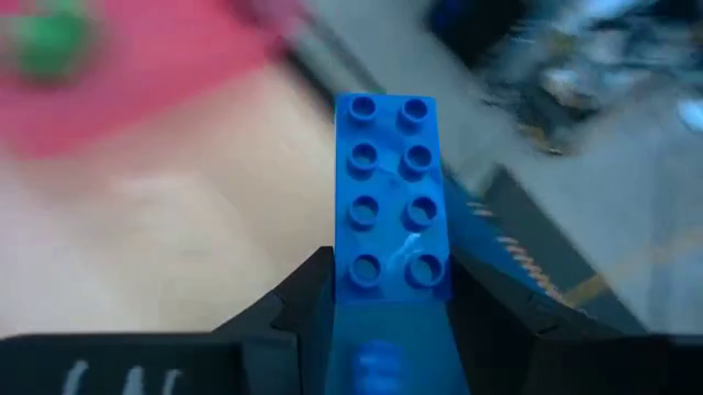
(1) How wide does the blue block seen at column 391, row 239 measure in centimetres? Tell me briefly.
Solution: 3.0 cm, roughly.
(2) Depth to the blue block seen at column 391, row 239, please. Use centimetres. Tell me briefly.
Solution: Somewhere near 9.6 cm.
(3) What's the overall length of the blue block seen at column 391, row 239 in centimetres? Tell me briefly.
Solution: Maybe 6.1 cm.
